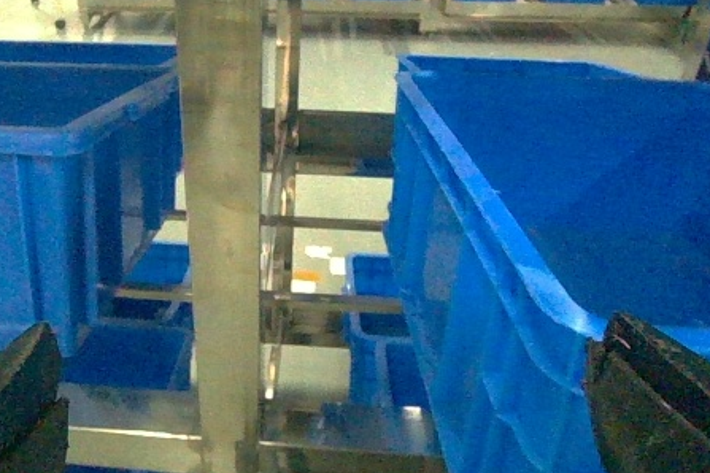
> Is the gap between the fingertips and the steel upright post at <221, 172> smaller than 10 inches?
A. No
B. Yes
B
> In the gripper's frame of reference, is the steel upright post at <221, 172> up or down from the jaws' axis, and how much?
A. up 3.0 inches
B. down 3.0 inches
B
